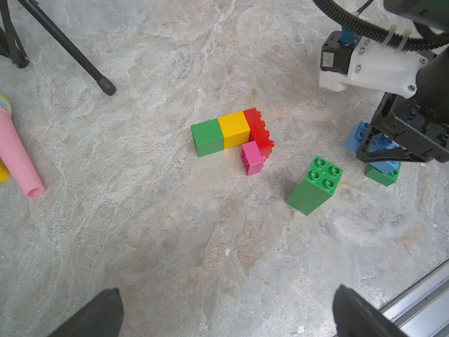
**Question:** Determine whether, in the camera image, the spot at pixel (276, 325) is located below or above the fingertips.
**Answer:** In the camera image, the spot at pixel (276, 325) is below the fingertips.

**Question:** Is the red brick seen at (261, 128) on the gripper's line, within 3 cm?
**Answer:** no

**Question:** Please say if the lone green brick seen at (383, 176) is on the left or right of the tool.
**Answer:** From what I can see, right.

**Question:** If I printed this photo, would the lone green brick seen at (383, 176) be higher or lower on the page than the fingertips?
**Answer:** The lone green brick seen at (383, 176) is higher in the photo.

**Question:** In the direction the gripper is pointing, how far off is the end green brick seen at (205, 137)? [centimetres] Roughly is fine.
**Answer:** Roughly 22 cm ahead of the tips.

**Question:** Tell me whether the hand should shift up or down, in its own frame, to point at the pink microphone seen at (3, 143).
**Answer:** To aim directly at the pink microphone seen at (3, 143), the end effector must shift, in its own frame, down.

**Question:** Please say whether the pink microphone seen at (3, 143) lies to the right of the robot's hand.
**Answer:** no

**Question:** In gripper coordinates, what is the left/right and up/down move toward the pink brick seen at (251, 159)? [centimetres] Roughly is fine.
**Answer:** To center the pink brick seen at (251, 159) on the tool axis, the gripper moves 3 cm right and 4 cm down.

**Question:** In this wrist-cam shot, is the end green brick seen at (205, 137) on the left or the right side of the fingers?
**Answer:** I'm going with left.

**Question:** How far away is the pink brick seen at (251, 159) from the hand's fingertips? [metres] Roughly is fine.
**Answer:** That's about 0.20 m.

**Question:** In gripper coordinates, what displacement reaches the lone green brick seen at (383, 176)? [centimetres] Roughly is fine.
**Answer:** Shift 20 cm right, 5 cm down and 19 cm forward.

